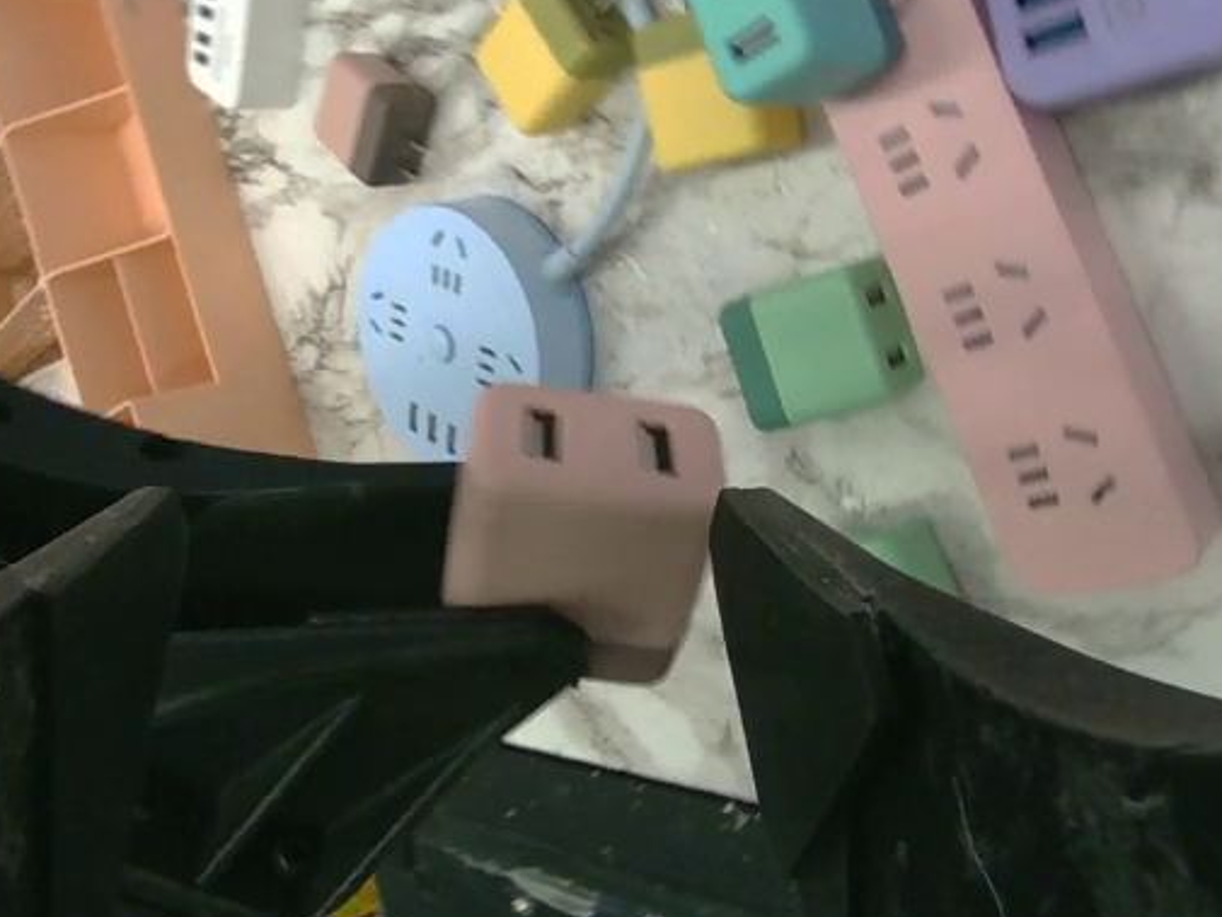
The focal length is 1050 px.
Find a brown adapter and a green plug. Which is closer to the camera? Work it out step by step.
Brown adapter: pixel (373, 117), depth ≈ 41.6 cm
Green plug: pixel (821, 347), depth ≈ 29.2 cm
Compare the depths: 29.2 < 41.6
Answer: green plug
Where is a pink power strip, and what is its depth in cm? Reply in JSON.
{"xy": [1036, 344], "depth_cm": 24.8}
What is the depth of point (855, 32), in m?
0.24
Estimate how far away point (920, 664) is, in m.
0.08
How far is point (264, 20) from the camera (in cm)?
46.8
